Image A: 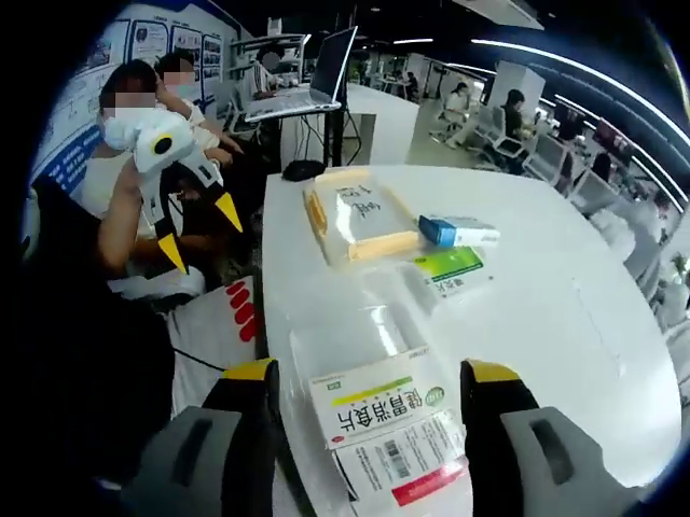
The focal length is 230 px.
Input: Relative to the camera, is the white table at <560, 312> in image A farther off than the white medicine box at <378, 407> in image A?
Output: Yes
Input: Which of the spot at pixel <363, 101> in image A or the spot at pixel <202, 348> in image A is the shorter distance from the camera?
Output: spot at pixel <202, 348> in image A
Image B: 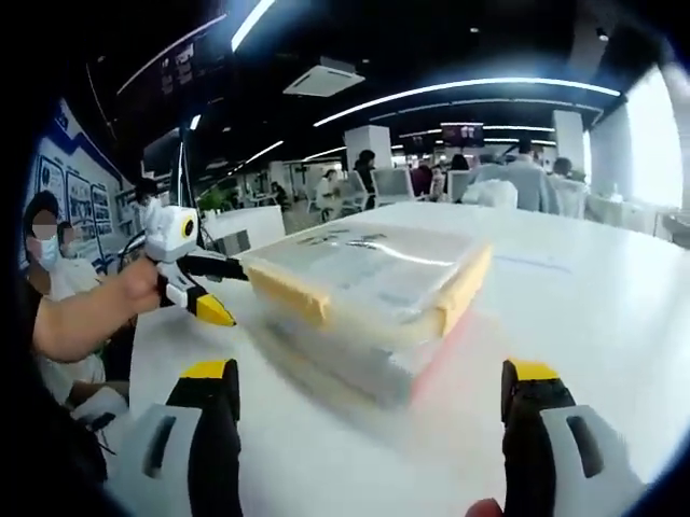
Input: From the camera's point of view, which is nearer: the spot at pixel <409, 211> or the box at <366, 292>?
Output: box at <366, 292>
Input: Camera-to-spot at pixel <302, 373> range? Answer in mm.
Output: 180
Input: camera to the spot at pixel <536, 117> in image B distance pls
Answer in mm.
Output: 3211
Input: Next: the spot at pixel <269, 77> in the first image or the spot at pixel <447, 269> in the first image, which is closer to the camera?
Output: spot at pixel <447, 269> in the first image
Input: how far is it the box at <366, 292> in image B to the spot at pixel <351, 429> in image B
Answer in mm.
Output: 99
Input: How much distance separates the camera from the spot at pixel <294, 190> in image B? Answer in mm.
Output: 4774
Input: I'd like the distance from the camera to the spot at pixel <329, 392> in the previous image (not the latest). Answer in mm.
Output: 162
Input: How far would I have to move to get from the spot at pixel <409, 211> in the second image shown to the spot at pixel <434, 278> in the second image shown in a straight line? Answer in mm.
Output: 752
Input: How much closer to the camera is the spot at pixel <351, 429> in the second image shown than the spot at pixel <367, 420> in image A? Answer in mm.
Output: 23
